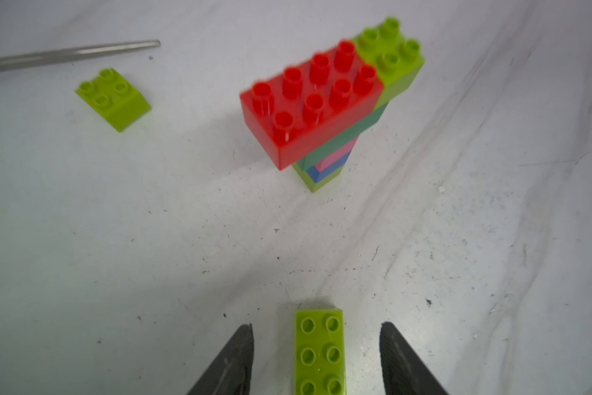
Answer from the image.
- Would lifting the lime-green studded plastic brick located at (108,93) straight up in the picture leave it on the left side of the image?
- Yes
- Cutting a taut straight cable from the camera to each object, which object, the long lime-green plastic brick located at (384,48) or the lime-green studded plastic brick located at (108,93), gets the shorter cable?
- The long lime-green plastic brick
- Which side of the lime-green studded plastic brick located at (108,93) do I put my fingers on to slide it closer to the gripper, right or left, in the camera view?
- Left
